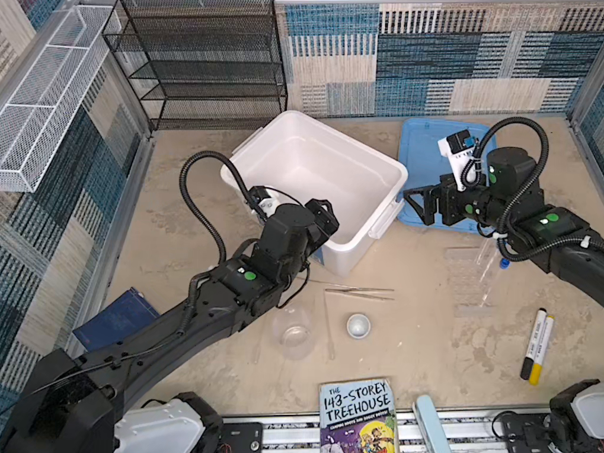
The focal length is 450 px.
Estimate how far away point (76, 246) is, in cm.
93.4
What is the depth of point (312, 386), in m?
0.800
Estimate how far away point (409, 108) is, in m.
1.268
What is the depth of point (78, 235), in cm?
94.6
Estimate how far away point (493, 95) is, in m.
1.246
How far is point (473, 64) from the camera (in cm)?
116.6
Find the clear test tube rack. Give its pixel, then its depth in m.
(474, 291), 0.909 m
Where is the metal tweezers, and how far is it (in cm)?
(363, 292), 91.8 cm
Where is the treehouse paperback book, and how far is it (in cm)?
(356, 409), 75.8 cm
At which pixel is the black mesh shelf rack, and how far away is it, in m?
(175, 51), 1.106 m
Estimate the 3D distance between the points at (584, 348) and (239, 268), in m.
0.677
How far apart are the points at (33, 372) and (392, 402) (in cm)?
54.4
